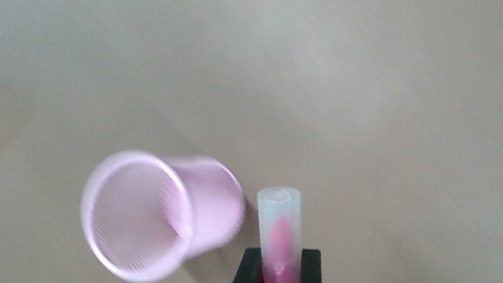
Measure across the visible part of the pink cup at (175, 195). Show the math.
Physical size ~ 12.6 cm
Opposite edges: (89, 243), (226, 168)
Apparent size = sqrt((226 - 89)**2 + (243 - 168)**2) = 156 px
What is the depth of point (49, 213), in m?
0.430
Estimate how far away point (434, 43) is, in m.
0.334
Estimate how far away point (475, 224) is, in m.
0.320
